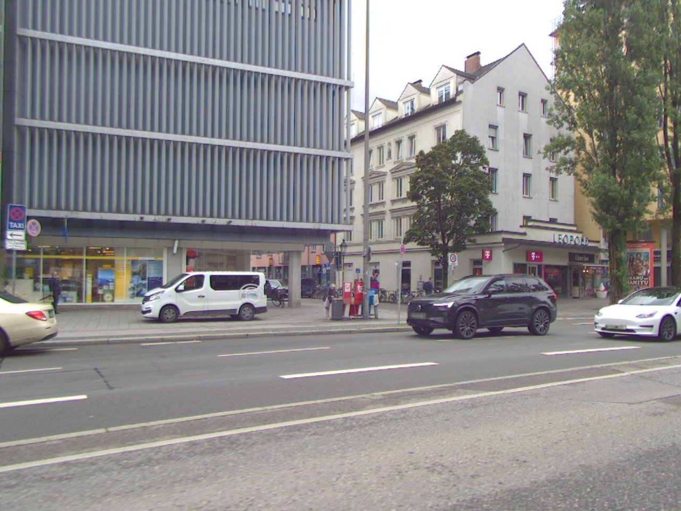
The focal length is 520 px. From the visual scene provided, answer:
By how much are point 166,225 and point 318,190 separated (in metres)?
8.57

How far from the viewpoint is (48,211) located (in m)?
23.6

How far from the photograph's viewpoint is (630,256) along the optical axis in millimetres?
31957

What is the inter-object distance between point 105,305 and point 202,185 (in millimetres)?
7739

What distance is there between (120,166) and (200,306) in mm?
9196

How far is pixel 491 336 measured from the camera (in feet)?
45.5

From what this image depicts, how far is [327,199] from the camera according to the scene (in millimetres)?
29234

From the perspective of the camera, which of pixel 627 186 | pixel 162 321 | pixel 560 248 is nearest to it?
pixel 162 321

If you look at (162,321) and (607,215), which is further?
(607,215)

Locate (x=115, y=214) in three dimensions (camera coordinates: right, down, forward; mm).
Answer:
(-10788, -1914, 24657)

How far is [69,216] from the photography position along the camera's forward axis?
80.8ft

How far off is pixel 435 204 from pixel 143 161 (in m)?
18.9

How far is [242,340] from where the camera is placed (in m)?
13.0

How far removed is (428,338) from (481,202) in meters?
21.9

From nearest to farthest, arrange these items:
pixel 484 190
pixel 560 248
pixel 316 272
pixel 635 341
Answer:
pixel 635 341
pixel 484 190
pixel 560 248
pixel 316 272

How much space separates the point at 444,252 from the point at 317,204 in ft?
31.2

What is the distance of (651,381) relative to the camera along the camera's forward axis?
23.1ft

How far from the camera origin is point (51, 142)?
23.8 meters

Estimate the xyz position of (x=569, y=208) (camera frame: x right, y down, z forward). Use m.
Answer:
(20.26, -3.97, 46.93)

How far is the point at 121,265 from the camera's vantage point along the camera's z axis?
2650 cm

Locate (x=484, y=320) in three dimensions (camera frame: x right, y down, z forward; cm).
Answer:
(398, 173, 1455)

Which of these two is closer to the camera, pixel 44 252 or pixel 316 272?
pixel 44 252

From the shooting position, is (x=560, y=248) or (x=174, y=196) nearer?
(x=174, y=196)
